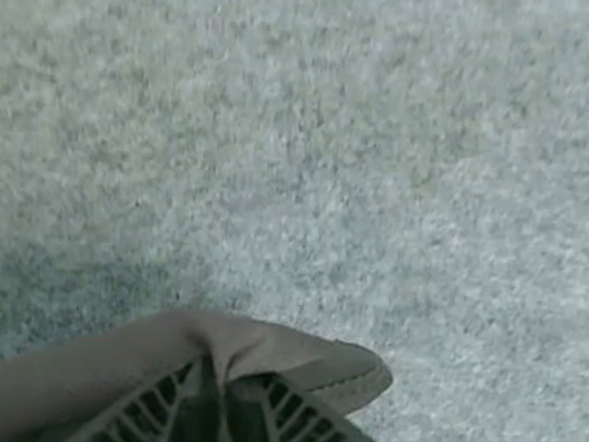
Q1. Tell me the distance from the camera to the surface at 67,42. Report lengths in cm.
A1. 26.4 centimetres

Q2. The surface at 244,233 is how far from the camera, in cm?
A2. 24.4 centimetres

Q3. How far off is the surface at 409,344 from the surface at 381,127, in cm?
A3. 8.2 centimetres

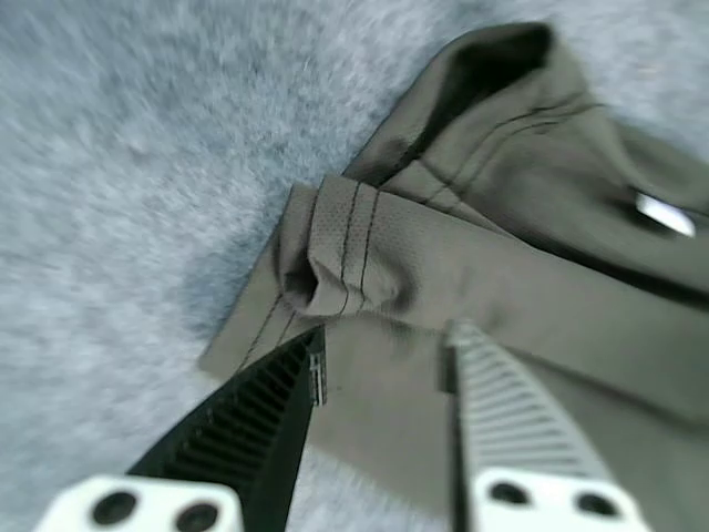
Q4. Tell me the distance from the camera to the surface at 84,241. Report lengths in cm.
A4. 15.2 centimetres

Q5. The surface at 199,379 is how far from the camera, in cm?
A5. 16.8 centimetres

Q6. How far off is the surface at 329,118 from the surface at 84,241, in cm?
A6. 8.2 centimetres

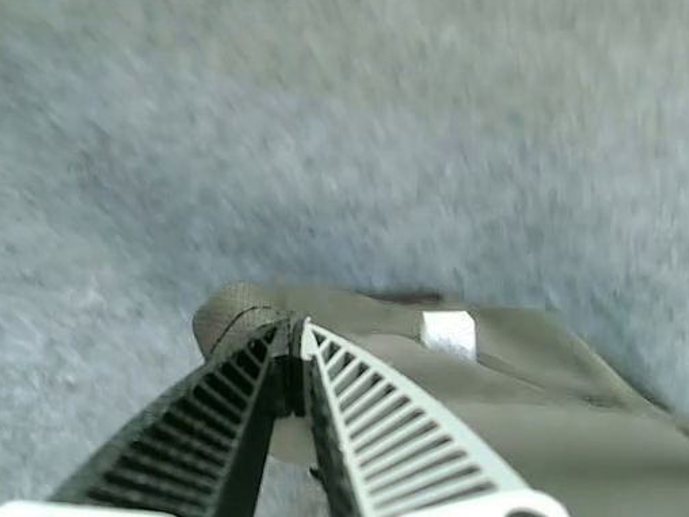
Q7. Tell me the distance from the camera to the surface at 7,249. Report lengths in cm.
A7. 28.6 centimetres

Q8. The surface at 126,239 is how far from the camera, in cm?
A8. 29.7 centimetres

Q9. How far off is the surface at 126,239 from the surface at 460,462, in cm?
A9. 24.5 centimetres

